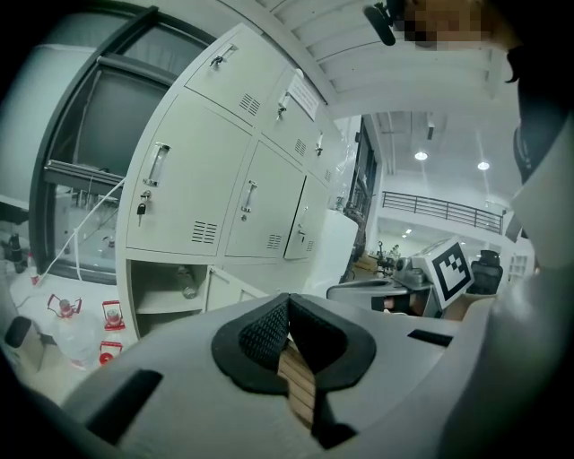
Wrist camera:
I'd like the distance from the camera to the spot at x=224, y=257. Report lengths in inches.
17.1 inches
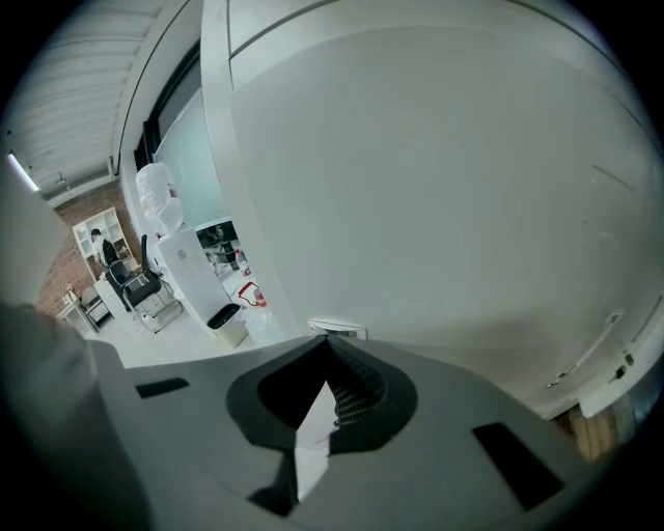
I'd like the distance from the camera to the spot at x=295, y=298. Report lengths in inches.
4.6 inches
